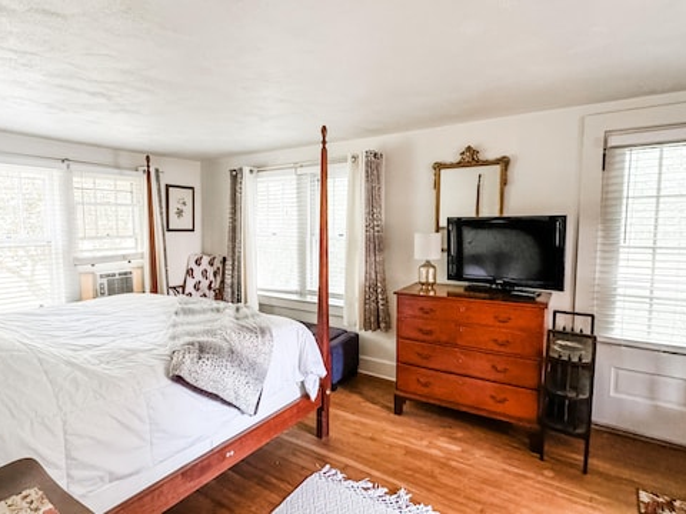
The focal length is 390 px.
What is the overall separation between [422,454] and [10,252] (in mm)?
3801

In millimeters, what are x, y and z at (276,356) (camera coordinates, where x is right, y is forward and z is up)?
(-410, 2339, -600)

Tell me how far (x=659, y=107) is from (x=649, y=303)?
130 centimetres

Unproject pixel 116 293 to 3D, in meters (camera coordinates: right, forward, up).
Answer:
(-2.48, 4.04, -0.40)

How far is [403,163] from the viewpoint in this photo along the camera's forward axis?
12.1 feet

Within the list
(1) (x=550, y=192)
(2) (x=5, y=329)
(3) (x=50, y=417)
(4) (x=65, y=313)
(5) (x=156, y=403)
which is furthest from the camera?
(1) (x=550, y=192)

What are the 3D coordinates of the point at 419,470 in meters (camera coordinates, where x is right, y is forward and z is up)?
(0.45, 2.45, -1.30)

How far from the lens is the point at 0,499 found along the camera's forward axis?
102 centimetres

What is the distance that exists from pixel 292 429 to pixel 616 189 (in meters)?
2.87

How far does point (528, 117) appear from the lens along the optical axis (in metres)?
3.17

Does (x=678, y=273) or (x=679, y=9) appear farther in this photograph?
(x=678, y=273)

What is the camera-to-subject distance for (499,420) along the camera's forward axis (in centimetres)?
302

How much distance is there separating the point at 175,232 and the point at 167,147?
1.12 m

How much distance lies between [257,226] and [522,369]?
10.2 feet

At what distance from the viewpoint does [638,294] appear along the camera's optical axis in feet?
9.64

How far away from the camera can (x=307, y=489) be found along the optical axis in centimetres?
220

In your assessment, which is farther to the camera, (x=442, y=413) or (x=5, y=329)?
(x=442, y=413)

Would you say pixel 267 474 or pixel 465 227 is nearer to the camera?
pixel 267 474

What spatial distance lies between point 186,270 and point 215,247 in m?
0.49

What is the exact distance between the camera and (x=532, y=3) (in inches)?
61.0

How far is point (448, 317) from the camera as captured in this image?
2.95m

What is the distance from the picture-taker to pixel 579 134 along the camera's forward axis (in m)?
3.03

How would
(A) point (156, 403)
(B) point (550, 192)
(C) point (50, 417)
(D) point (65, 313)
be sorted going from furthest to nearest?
(B) point (550, 192), (D) point (65, 313), (A) point (156, 403), (C) point (50, 417)
